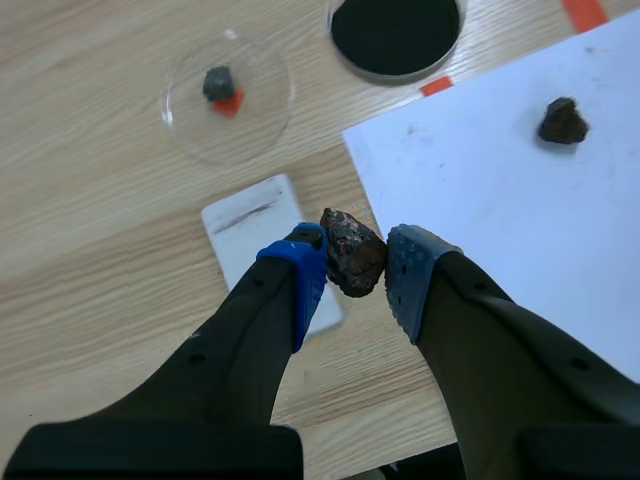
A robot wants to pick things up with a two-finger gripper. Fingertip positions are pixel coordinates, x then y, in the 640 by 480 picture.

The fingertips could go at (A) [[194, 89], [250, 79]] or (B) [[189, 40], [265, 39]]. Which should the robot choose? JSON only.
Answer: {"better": "A", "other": "misses"}

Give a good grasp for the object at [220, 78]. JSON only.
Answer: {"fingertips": [[195, 109], [247, 65]]}

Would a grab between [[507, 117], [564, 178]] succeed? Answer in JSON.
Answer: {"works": false, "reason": "slips"}

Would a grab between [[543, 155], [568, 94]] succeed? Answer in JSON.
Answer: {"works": true}

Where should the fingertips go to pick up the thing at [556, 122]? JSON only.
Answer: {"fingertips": [[532, 96], [590, 157]]}

